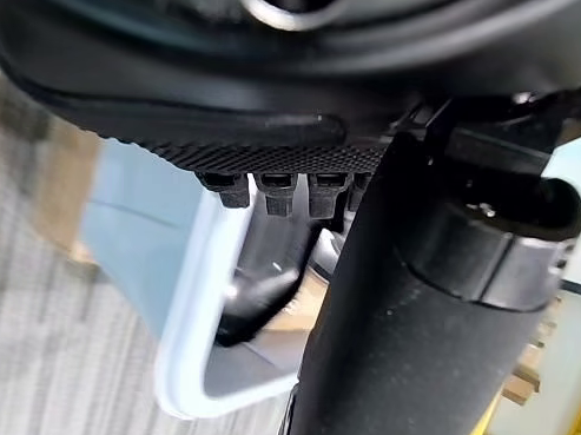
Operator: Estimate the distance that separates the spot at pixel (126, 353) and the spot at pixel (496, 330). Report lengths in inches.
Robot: That's roughly 35.7 in.
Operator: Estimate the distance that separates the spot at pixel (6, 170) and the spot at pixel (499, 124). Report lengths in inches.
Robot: That's roughly 26.1 in.
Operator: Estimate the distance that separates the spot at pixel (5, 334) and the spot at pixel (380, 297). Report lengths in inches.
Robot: That's roughly 30.0 in.
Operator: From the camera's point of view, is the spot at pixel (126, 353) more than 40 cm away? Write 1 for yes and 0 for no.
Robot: 1
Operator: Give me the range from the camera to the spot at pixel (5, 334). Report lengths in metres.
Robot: Around 0.615 m.
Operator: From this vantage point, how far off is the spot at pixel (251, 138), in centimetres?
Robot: That's 6.6 cm.
